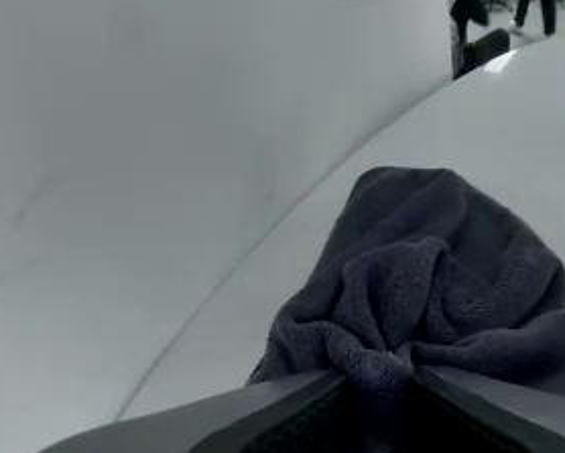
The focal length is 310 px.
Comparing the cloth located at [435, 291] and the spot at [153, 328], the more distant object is the spot at [153, 328].
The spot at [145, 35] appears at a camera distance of 10.8 centimetres.
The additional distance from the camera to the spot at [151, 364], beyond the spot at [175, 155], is 2.5 centimetres.
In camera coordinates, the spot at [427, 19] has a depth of 23.1 centimetres.
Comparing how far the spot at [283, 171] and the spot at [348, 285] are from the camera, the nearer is the spot at [348, 285].
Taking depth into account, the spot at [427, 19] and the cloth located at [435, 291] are 26.6 centimetres apart.
